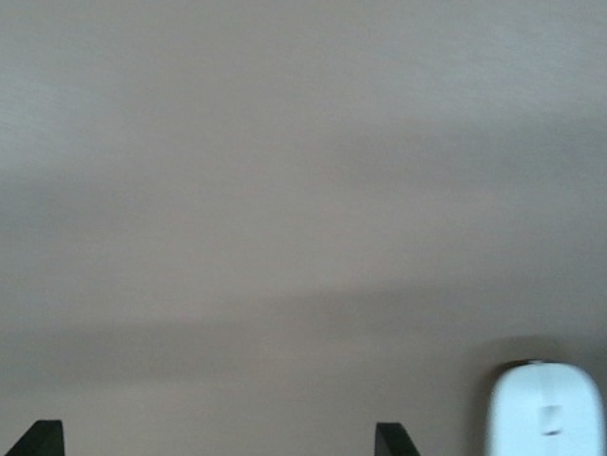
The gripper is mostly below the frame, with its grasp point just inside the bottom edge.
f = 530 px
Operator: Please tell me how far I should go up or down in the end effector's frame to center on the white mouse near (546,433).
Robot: down: 0.043 m
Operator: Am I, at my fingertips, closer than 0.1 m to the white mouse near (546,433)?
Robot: no
